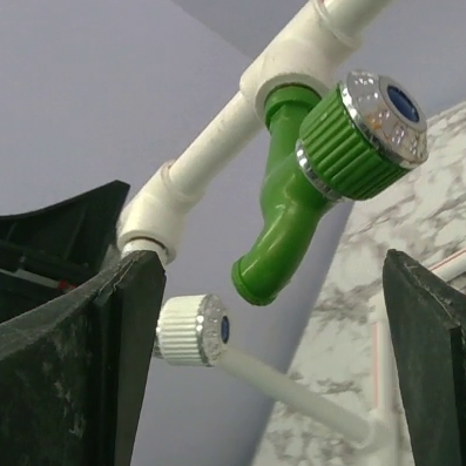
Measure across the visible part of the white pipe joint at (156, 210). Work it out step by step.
True size: about 3.8 cm
Edges: (131, 199), (185, 223)
Size in pixels = sqrt((185 - 131)^2 + (223 - 199)^2) = 59 px
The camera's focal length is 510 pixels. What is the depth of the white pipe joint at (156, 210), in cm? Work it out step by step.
Distance from the camera = focal length * true size / size in pixels = 510 * 3.8 / 59 = 32.8 cm
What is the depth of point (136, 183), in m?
0.804
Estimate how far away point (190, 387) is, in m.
0.781
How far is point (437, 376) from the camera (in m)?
0.096
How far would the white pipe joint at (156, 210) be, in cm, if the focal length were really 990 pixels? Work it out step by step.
Distance from the camera = focal length * true size / size in pixels = 990 * 3.8 / 59 = 63.8 cm
